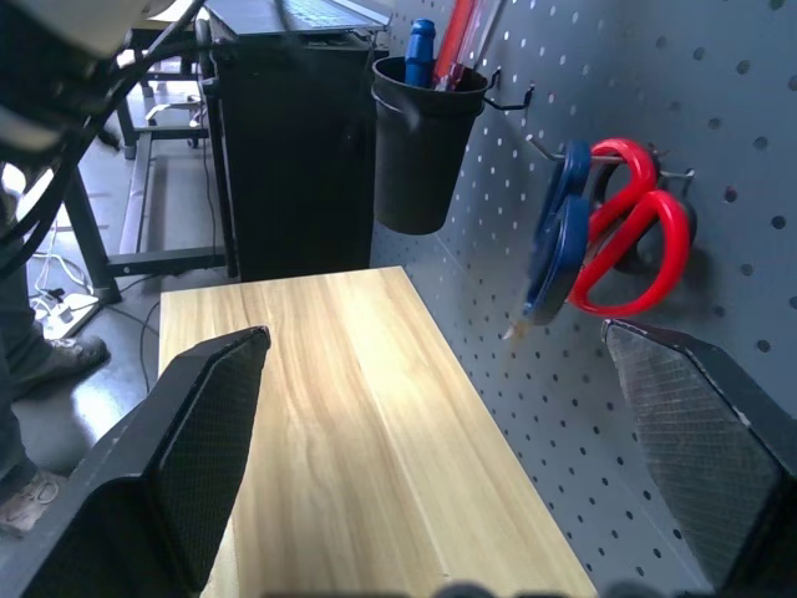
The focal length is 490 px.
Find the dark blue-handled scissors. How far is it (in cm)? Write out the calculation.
Pixel: (563, 227)
Endpoints: (547, 321), (576, 140)
Size in the image = sqrt((576 - 547)^2 + (321 - 140)^2) = 183 px
Physical size: about 8.2 cm
Depth = focal length * physical size / size in the image = 490 * 8.2 / 183 = 22.0 cm
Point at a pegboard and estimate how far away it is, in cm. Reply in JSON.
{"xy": [688, 77], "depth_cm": 22.4}
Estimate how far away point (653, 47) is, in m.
0.240
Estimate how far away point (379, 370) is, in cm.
49.4
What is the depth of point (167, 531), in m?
0.063
